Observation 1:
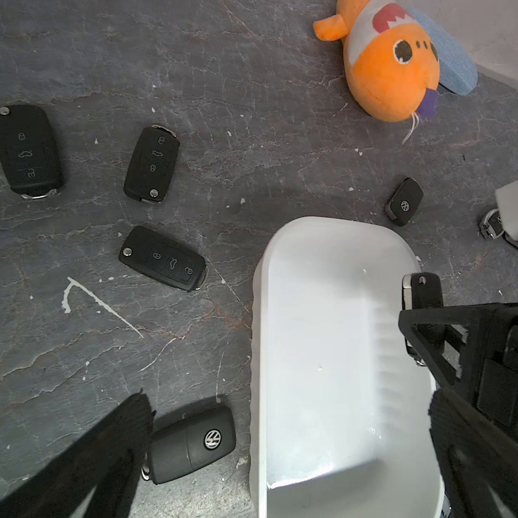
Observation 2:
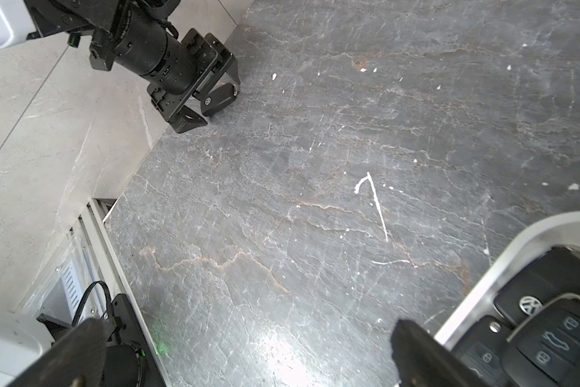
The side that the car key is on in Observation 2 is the right.
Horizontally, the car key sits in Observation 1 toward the left.
